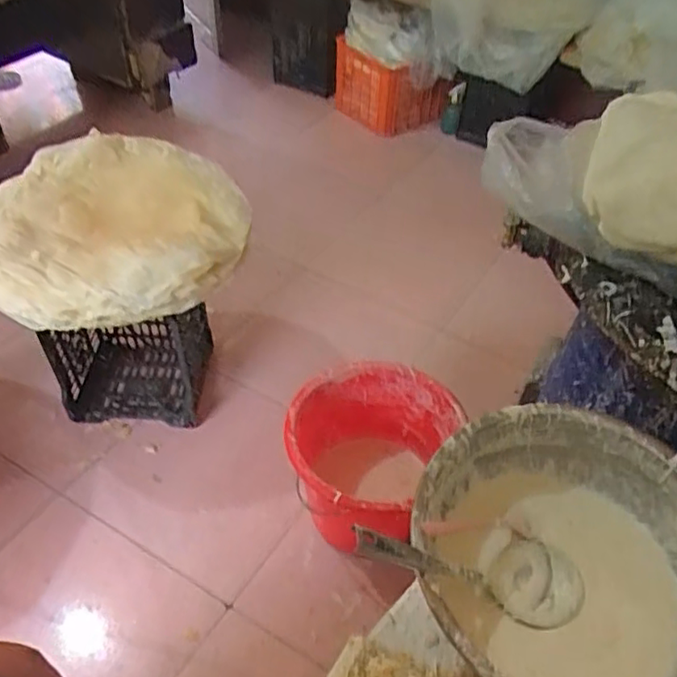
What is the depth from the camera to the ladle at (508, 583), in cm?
73.4
